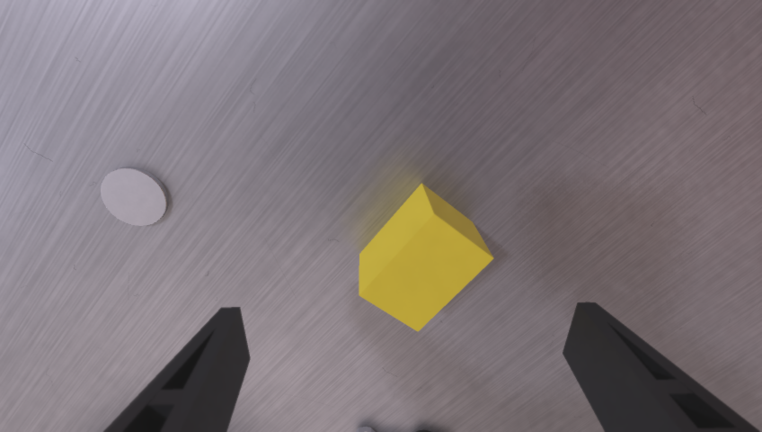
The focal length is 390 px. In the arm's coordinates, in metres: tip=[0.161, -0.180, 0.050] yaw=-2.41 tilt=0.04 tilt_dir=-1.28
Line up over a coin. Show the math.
Coin: at (134, 196)
Where the gripper would land: (401, 280)
Offset right in the image ≈ -0.087 m
Offset up in the image ≈ 0.019 m
Image right, in the arm's axes = (cos(yaw), sin(yaw)) = (cos(-2.41), sin(-2.41)) = (-0.744, -0.668)
Image up, in the arm's axes = (-sin(yaw), cos(yaw)) = (0.668, -0.744)
Move = offset right * image right + offset up * image up = -0.087 * (-0.744, -0.668) + 0.019 * (0.668, -0.744) = (0.077, 0.044) m
New position = tip + move = (0.161, -0.180) + (0.077, 0.044) = (0.238, -0.136) m
Length of the move = sqrt(0.077^2 + 0.044^2) = 0.089 m
Lined up already (within 0.02 m)? 0.089 >= 0.02, so no
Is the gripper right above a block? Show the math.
Block: at (420, 259)
Where the gripper would land: (401, 280)
Offset right in the image ≈ 0.006 m
Offset up in the image ≈ 0.007 m
Image right, in the arm's axes = (cos(yaw), sin(yaw)) = (cos(-2.41), sin(-2.41)) = (-0.744, -0.668)
Image up, in the arm's axes = (-sin(yaw), cos(yaw)) = (0.668, -0.744)
Move = offset right * image right + offset up * image up = 0.006 * (-0.744, -0.668) + 0.007 * (0.668, -0.744) = (0.000, -0.009) m
New position = tip + move = (0.161, -0.180) + (0.000, -0.009) = (0.161, -0.189) m
Length of the move = sqrt(0.000^2 + (-0.009)^2) = 0.009 m
Lined up (within 0.02 m)? 0.009 < 0.02, so yes
